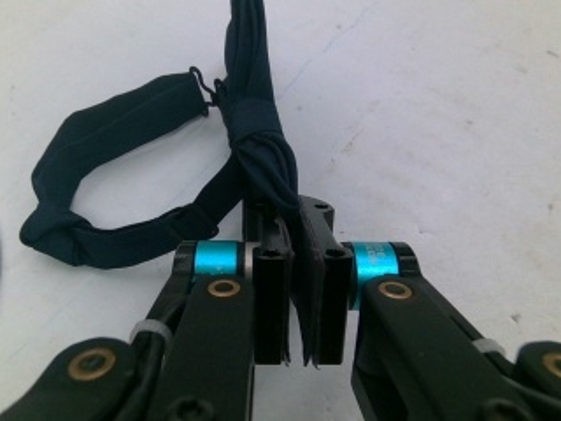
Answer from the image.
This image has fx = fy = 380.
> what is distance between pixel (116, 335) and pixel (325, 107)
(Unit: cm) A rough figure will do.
12 cm
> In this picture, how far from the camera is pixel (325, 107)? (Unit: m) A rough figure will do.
0.16 m
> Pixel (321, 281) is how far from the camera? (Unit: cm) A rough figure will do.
8 cm
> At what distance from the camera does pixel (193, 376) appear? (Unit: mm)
48 mm
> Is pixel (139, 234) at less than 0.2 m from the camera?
yes
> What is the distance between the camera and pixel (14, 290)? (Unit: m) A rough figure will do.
0.14 m
